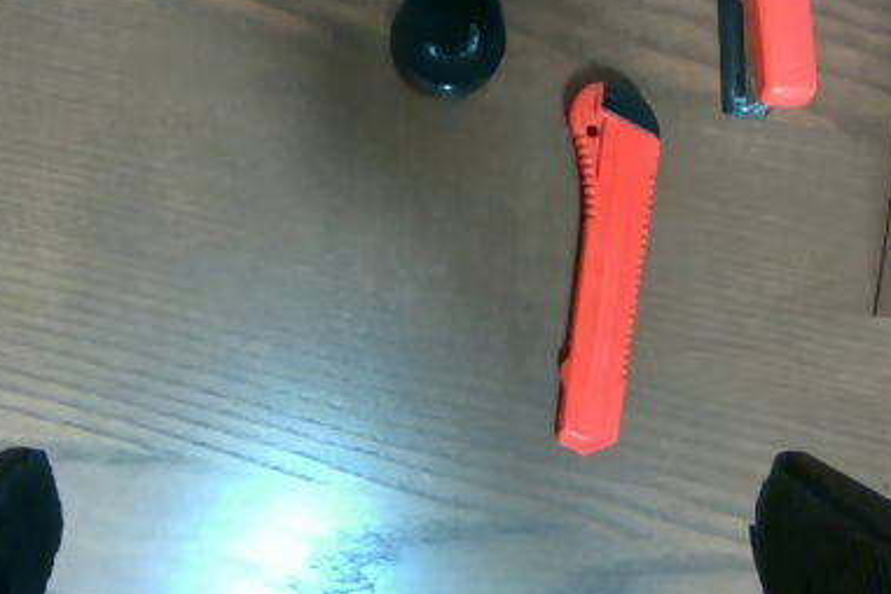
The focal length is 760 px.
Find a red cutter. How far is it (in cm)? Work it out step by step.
Position in the image: (611, 118)
Edges: (603, 448), (616, 79)
Span in pixels = sqrt((616 - 603)^2 + (448 - 79)^2) = 369 px
Real span: about 14.9 cm
Distance from the camera = focal length * real span / span in pixels = 760 * 14.9 / 369 = 30.7 cm
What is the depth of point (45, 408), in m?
0.305
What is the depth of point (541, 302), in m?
0.315
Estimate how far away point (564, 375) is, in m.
0.306
